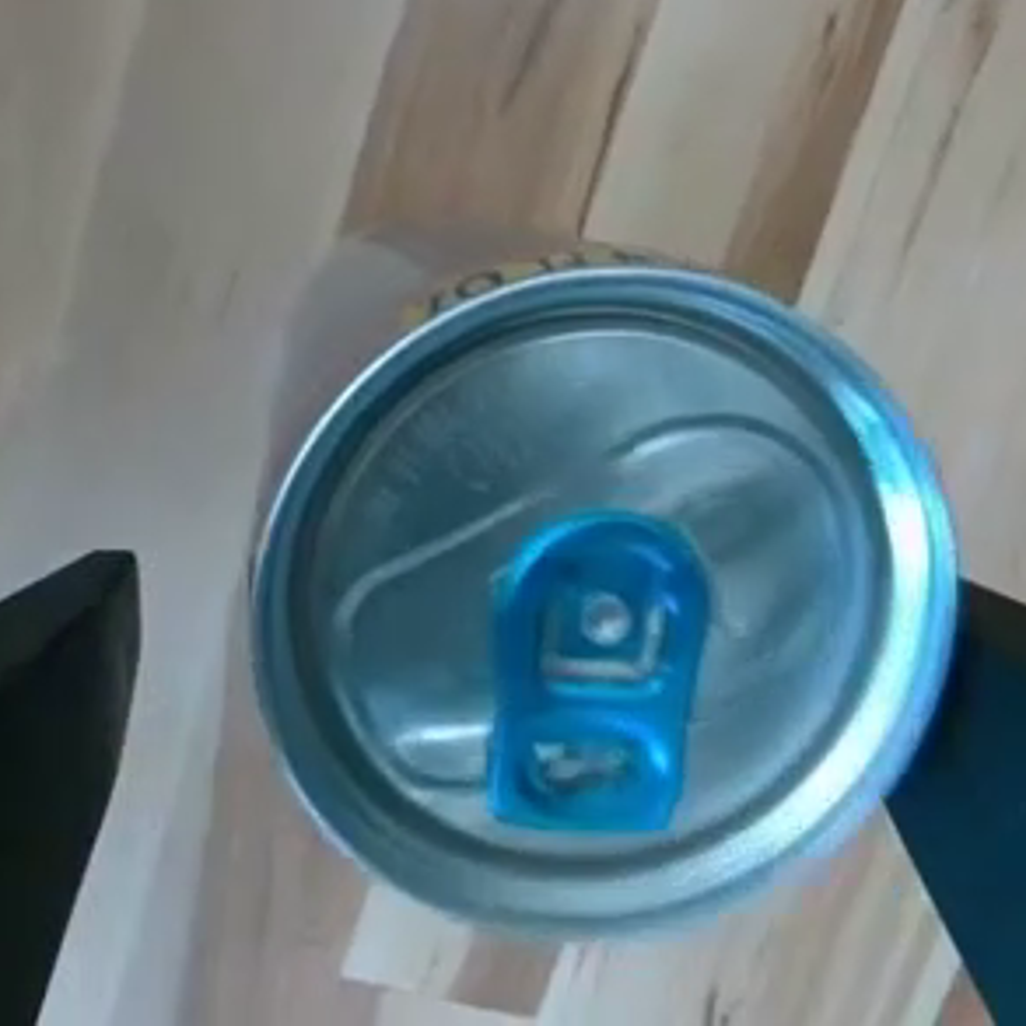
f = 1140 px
1. Not the length, the width: how wide is the can? Use a full sentence.
The breadth of the can is about 49 mm.
2. Give me the range from the camera to the can. Use a full sentence.
Judging by eye, the can is 78 mm from the camera.
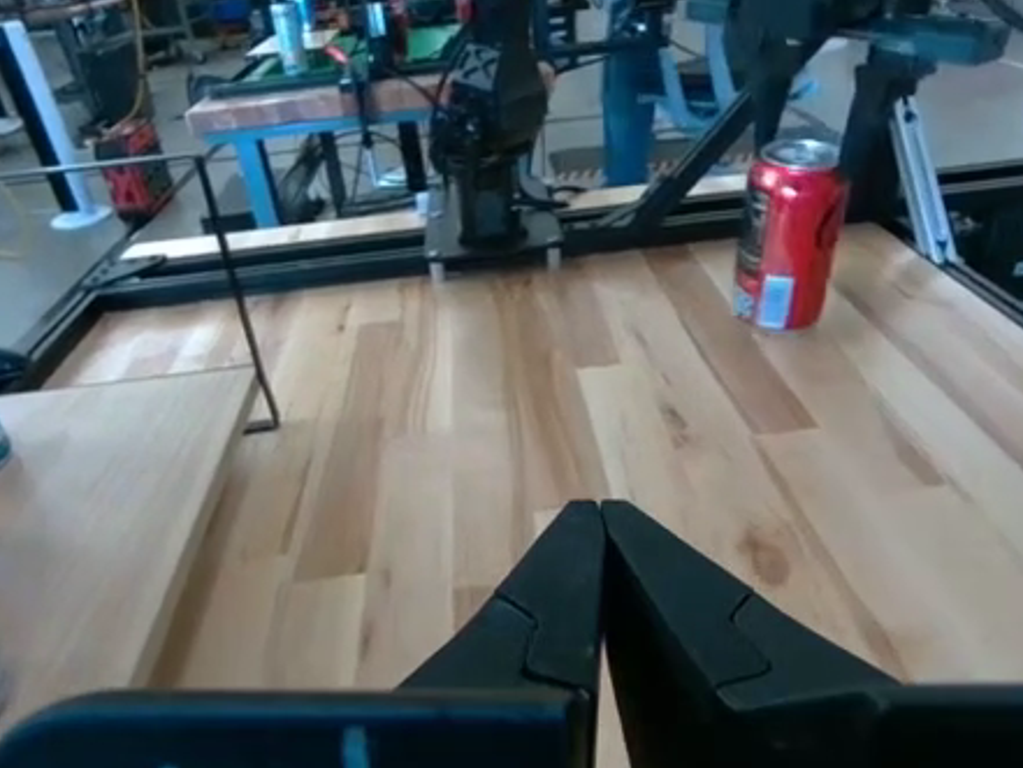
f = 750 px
3. Not the length, the width: how wide is the red can at (794, 189)? Use a full sentence.
The breadth of the red can at (794, 189) is about 63 mm.
4. Give me the range from the camera to the red can at (794, 189). Use a full sentence.
Judging by eye, the red can at (794, 189) is 484 mm from the camera.
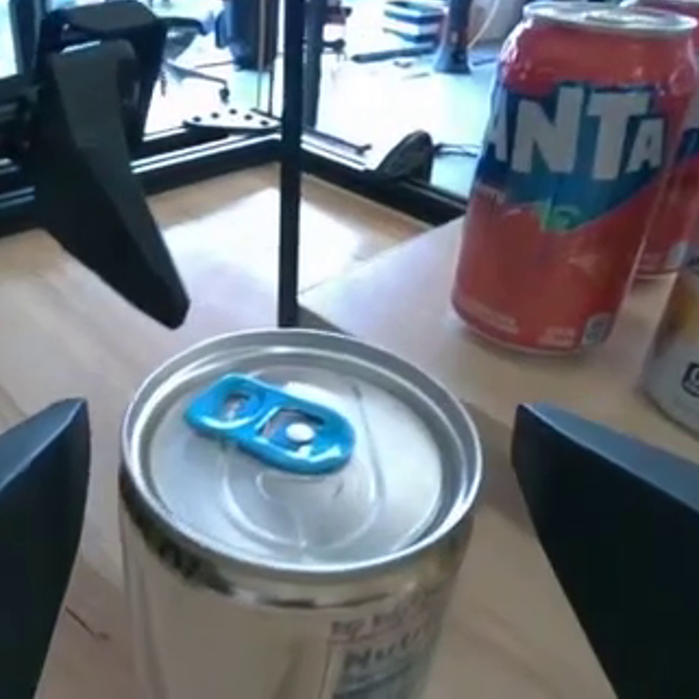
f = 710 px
5. Not the length, the width: how wide is the red canned beverage at (599, 70)? Use a full sentence.
The breadth of the red canned beverage at (599, 70) is about 58 mm.
6. Give me the range from the camera to the can at (299, 473). Use a full sentence.
Judging by eye, the can at (299, 473) is 107 mm from the camera.
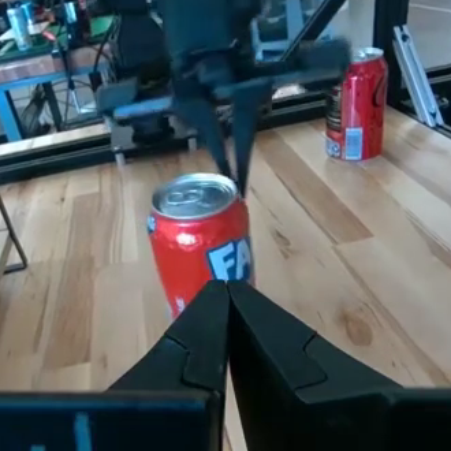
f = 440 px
7. Not the length, the width: how wide is the red aluminium cola can at (356, 97)? Use a full sentence.
The breadth of the red aluminium cola can at (356, 97) is about 63 mm.
8. Give me the range from the camera to the red aluminium cola can at (356, 97). Use a full sentence.
Judging by eye, the red aluminium cola can at (356, 97) is 489 mm from the camera.
